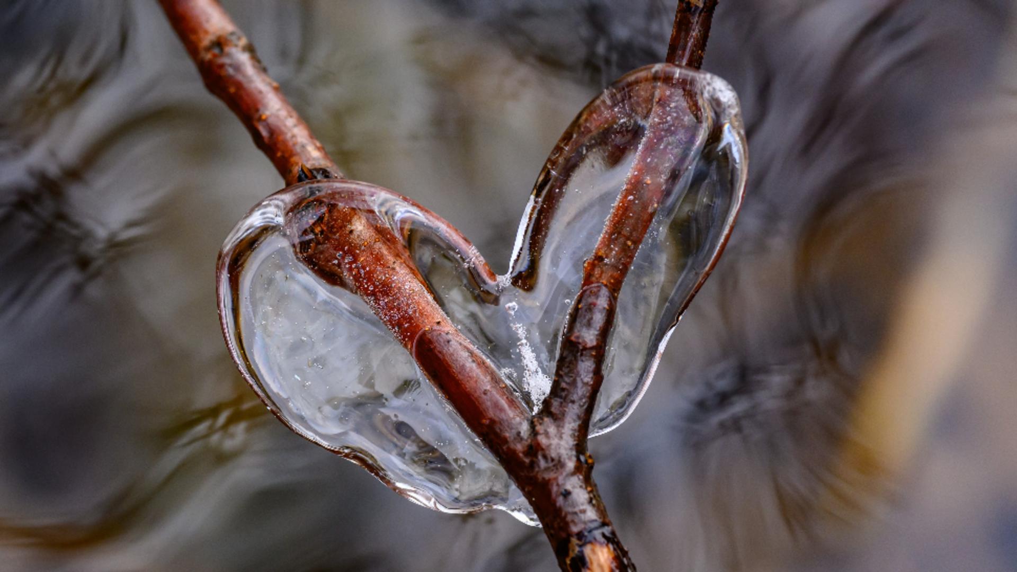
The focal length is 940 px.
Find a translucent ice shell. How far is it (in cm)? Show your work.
Location: (494, 312)
Opposite edges: (267, 402), (742, 158)
Apparent size = sqrt((742 - 267)^2 + (402 - 158)^2) = 534 px
Physical size ≈ 5.2 cm
Depth = focal length * physical size / apparent size = 940 * 5.2 / 534 = 9.2 cm
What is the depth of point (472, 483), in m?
0.093
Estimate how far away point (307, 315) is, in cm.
9.1
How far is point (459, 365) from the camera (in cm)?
7.9
